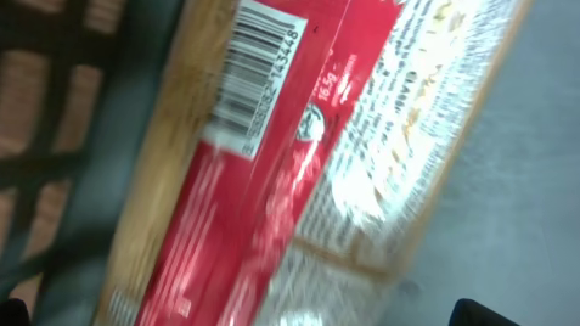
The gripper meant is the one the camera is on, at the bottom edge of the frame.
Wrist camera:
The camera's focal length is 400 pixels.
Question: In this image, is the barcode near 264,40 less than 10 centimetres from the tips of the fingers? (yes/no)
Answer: Yes.

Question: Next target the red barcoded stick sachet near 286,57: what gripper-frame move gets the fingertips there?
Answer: 1.3 centimetres to the right; 5.8 centimetres up; 2.3 centimetres forward.

